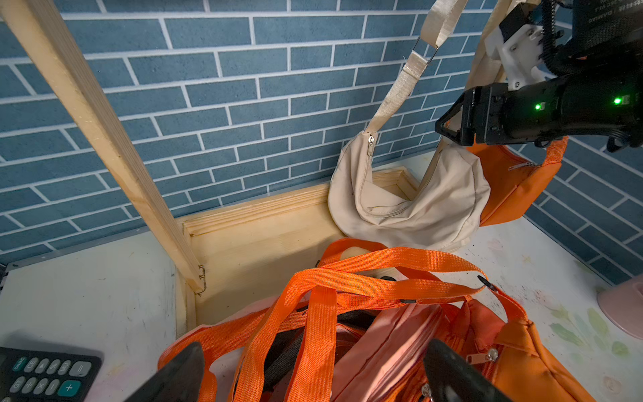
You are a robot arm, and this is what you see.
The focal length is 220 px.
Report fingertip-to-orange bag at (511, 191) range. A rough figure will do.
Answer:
About 41 centimeters
